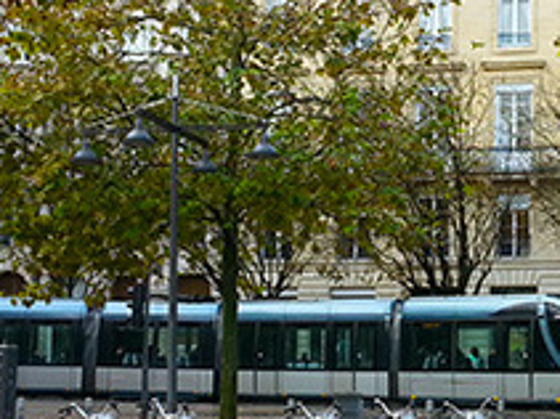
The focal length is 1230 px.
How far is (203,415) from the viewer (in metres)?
31.0

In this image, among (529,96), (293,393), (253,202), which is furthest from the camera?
(529,96)

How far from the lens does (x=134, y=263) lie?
18.9 m

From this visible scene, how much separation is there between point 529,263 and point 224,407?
2280cm

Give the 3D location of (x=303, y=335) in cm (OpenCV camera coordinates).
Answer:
(65, 328, 3240)

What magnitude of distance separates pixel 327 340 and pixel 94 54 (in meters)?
14.6

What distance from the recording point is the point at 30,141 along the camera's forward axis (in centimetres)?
1894

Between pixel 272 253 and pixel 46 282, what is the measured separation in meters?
6.00

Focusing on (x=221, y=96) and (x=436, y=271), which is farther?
(x=436, y=271)

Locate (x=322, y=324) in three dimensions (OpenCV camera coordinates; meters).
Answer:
(1.12, 2.98, 32.10)

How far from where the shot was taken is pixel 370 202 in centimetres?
1846

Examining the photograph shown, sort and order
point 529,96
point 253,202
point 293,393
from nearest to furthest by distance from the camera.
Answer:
point 253,202
point 293,393
point 529,96

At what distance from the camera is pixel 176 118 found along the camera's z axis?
17712 mm

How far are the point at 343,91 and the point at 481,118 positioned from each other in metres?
20.1

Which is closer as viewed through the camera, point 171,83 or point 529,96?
point 171,83

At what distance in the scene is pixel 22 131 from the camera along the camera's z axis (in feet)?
62.6

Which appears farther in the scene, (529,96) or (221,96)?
(529,96)

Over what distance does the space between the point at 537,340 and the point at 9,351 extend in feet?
40.5

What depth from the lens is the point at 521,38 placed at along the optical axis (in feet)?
138

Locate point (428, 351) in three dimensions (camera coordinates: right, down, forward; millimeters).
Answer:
(3673, 3523, 30378)

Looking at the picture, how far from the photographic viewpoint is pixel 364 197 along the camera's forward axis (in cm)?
1806

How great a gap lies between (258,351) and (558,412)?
28.0 ft

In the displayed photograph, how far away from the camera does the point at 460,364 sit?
29765mm
